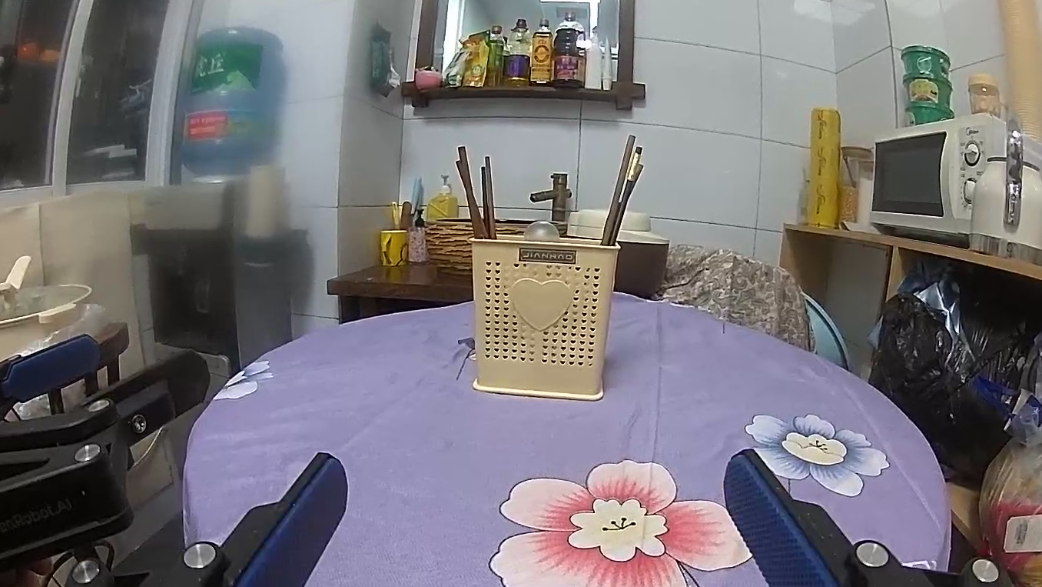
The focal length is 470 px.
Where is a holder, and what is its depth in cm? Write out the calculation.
Position in the image: (540, 294)
Edge pixels: (474, 316), (609, 321)
Span in pixels = √((609 − 474)² + (321 − 316)²) = 135 px
True span ≈ 13.1 cm
Distance from the camera = focal length × true span / span in pixels = 470 × 13.1 / 135 = 45.6 cm
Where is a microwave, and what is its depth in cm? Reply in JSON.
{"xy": [928, 169], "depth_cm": 71.7}
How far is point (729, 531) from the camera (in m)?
0.265
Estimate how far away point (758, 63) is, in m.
1.272
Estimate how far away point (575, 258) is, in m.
0.433
